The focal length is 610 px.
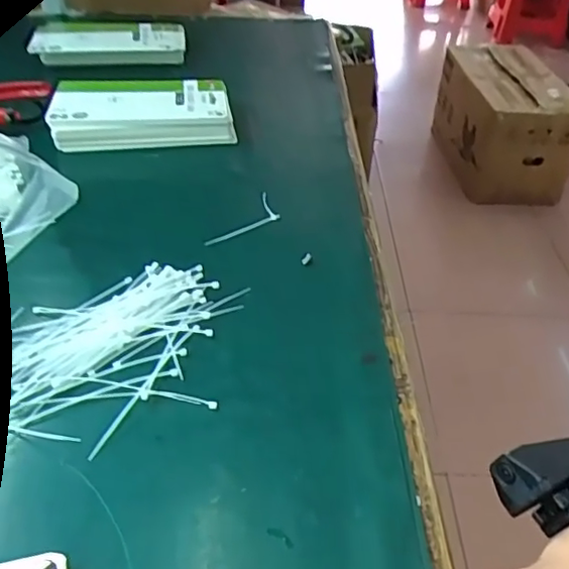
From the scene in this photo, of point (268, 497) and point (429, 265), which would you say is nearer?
point (268, 497)

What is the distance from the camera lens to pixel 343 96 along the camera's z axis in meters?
0.734

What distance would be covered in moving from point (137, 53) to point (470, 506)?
1009 mm

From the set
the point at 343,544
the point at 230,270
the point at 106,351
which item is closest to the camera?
the point at 343,544

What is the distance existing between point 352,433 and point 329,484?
0.037 metres

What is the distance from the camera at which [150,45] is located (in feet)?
2.560

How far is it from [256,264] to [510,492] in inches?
9.85

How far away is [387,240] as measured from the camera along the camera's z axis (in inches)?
69.22

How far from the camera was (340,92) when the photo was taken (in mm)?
746

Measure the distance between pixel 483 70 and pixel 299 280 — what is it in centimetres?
189.0

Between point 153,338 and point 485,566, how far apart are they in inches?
39.65

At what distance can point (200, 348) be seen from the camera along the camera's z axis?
410mm

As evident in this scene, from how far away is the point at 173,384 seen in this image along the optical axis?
38.3 centimetres

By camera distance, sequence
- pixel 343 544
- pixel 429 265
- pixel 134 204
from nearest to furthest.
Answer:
pixel 343 544 < pixel 134 204 < pixel 429 265

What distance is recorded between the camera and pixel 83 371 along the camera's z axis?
1.263 ft

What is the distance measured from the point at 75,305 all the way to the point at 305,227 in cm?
20.0

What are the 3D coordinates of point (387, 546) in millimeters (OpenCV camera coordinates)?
(53, 133, 308)

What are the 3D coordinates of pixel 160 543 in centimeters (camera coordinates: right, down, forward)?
(-6.2, 13.1, 30.6)

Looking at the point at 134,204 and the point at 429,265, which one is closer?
the point at 134,204

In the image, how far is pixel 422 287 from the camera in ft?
5.360

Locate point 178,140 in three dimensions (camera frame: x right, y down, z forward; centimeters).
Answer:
(-11.0, -14.9, 62.9)

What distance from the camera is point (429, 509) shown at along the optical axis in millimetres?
325

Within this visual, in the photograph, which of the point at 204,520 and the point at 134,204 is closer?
the point at 204,520
